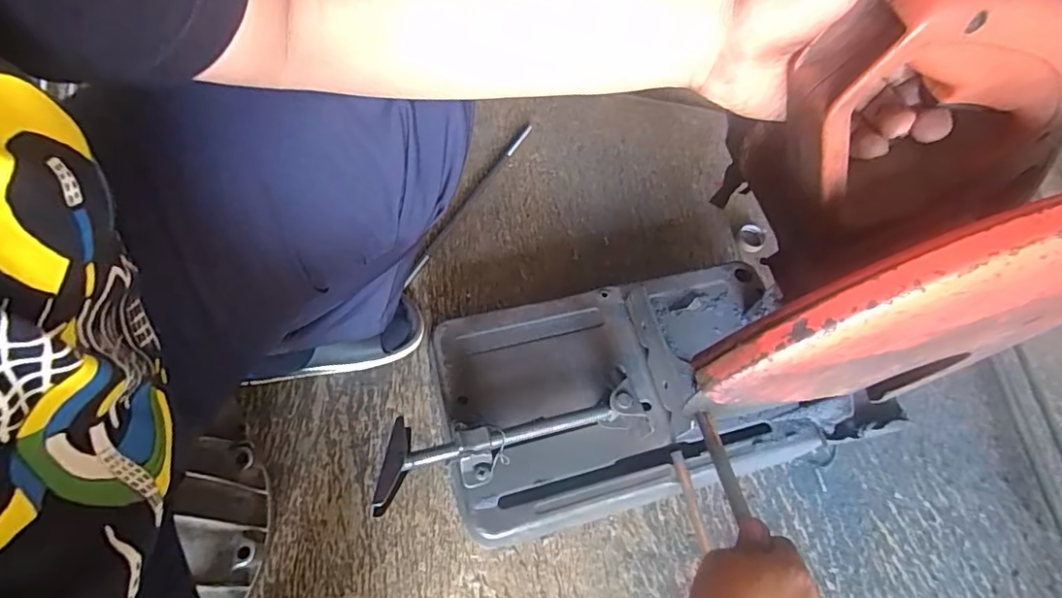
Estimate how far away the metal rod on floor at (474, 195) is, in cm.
81.8
